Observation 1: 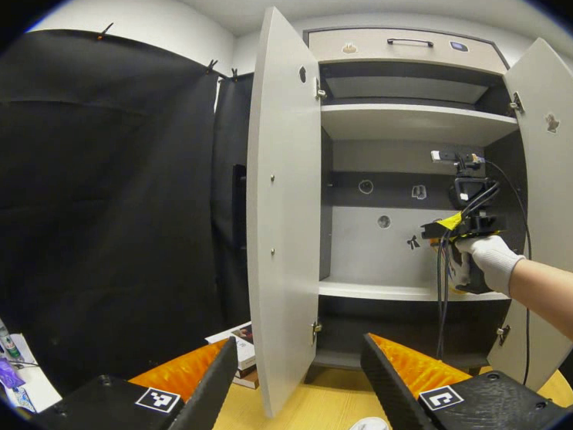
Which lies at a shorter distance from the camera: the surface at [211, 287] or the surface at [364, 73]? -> the surface at [364, 73]
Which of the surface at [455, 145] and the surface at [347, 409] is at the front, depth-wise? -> the surface at [347, 409]
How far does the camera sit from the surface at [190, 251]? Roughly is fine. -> 95 cm
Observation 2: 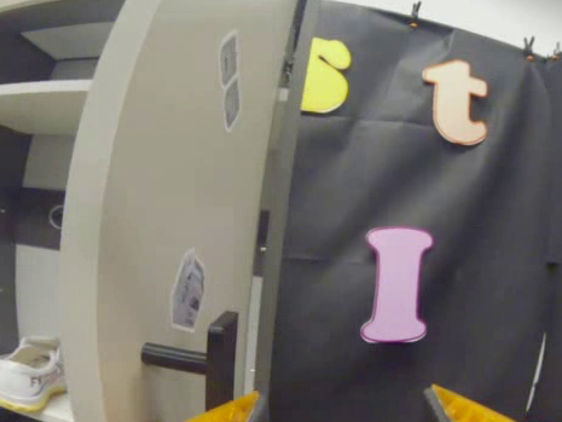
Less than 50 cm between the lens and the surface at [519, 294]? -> no
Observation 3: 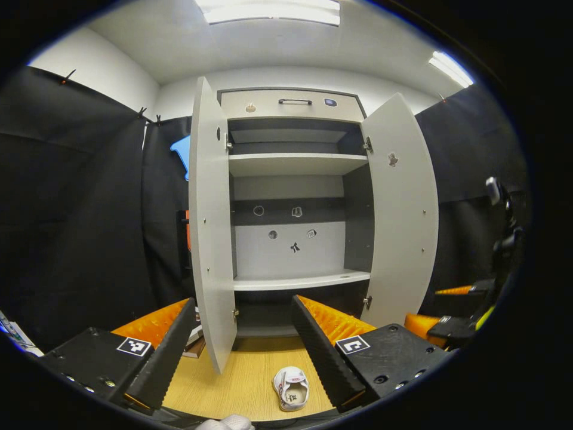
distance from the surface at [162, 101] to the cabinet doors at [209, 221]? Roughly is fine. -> 178 cm
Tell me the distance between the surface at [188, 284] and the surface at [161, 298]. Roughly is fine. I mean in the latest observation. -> 23 cm
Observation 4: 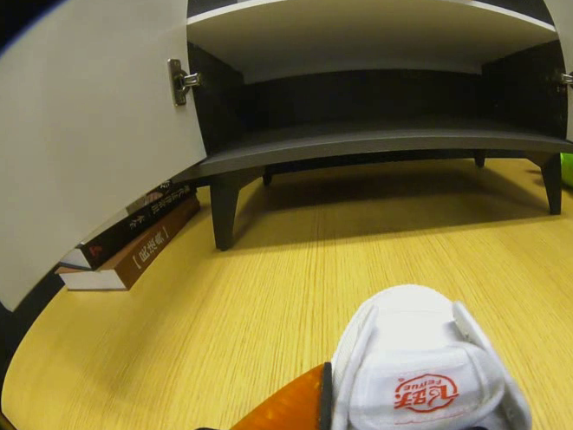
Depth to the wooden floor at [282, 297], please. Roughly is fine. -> 23 cm
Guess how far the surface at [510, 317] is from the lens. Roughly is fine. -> 14 cm
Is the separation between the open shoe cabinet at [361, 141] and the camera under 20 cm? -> no
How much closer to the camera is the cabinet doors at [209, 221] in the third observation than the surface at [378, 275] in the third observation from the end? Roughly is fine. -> 53 cm
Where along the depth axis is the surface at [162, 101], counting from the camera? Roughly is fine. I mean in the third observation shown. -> 119 cm
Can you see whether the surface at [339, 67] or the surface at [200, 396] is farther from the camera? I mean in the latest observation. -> the surface at [339, 67]
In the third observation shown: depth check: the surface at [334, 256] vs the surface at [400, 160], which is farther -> the surface at [334, 256]
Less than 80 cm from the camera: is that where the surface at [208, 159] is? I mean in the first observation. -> no
